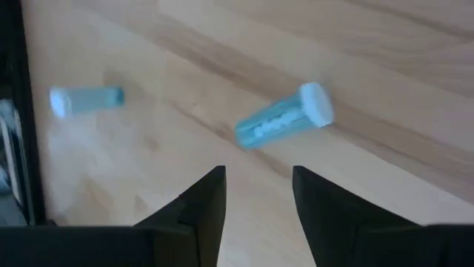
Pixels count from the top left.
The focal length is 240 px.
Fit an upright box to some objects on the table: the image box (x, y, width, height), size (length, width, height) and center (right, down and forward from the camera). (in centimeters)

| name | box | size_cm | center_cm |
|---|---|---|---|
| blue bottle with white cap | [235, 83, 98, 66] | [7.1, 2.6, 2.6] | [2.7, -0.8, 16.3] |

